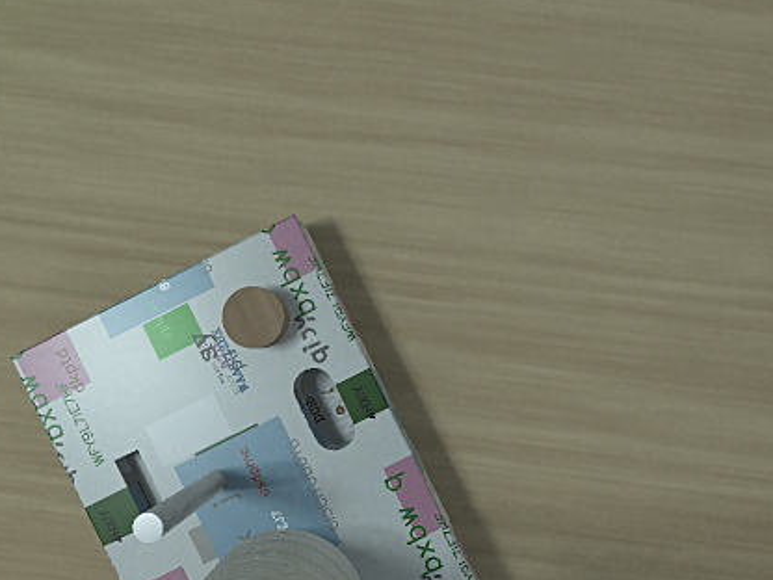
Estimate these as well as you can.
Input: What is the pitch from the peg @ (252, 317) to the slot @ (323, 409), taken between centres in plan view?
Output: 2.6cm
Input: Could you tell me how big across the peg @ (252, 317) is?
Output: 1.4cm
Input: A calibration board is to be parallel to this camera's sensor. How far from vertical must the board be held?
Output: 87°
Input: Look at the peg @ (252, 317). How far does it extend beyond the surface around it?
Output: 1.0cm
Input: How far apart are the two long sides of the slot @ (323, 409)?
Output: 1.0cm
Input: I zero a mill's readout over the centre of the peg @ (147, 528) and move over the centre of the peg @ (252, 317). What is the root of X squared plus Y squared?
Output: 3.9cm
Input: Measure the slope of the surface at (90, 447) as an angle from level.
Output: 0°
